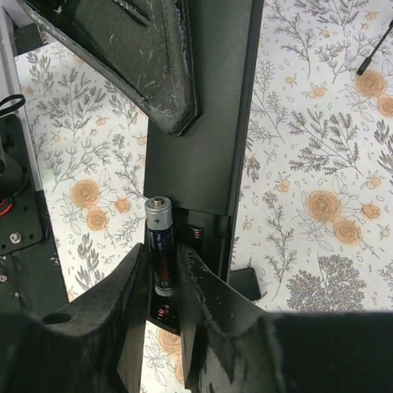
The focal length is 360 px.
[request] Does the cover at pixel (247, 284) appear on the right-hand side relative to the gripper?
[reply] Yes.
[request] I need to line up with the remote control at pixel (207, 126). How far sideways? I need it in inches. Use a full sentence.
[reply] Seen from the wrist camera, the remote control at pixel (207, 126) is offset from the fingertips by 0.6 in right.
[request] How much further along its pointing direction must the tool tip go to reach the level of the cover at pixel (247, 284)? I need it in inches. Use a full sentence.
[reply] Measured along the approach axis, the fingertips are short of the cover at pixel (247, 284) by 4.7 in.
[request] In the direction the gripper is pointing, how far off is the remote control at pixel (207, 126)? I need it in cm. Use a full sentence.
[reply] Measured along the approach axis, the fingertips are short of the remote control at pixel (207, 126) by 1.9 cm.
